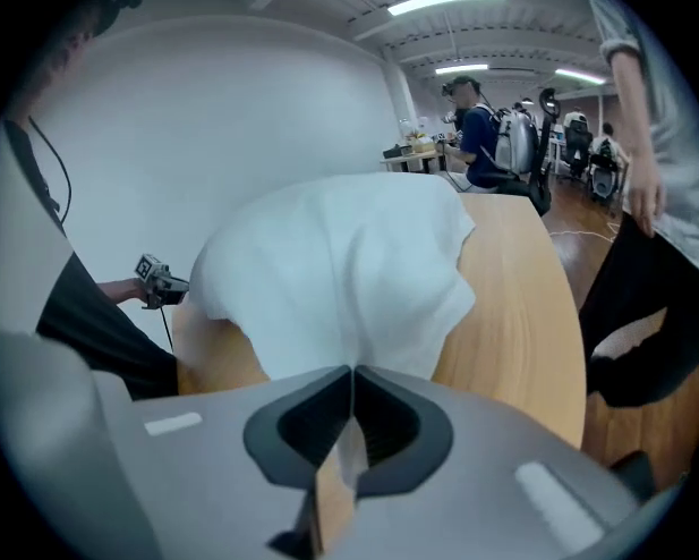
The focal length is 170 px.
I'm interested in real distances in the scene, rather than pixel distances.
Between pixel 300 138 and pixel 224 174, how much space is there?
2.778 feet

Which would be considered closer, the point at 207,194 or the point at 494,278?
the point at 494,278

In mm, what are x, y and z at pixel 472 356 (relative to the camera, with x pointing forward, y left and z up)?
(162, -143, -88)

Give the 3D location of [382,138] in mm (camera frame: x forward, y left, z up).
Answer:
(2475, -562, 2476)

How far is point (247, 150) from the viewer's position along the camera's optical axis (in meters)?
1.032

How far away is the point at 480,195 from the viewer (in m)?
0.403

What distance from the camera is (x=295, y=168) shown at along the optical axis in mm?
1411

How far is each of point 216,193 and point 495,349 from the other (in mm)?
1527

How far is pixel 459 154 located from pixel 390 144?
7.630 ft

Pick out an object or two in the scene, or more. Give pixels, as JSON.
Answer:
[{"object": "cloth", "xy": [330, 265]}]

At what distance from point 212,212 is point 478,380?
4.863 feet

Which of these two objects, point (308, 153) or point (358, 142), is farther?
point (358, 142)

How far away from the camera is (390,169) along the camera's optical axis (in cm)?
275.0

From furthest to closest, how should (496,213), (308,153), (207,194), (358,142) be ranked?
(358,142)
(308,153)
(207,194)
(496,213)

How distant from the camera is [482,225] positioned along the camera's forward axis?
12.32 inches

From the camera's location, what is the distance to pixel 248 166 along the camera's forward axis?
3.542 ft

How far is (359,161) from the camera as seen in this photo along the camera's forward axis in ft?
6.965

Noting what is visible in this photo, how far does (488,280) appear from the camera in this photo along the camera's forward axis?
22.0 centimetres
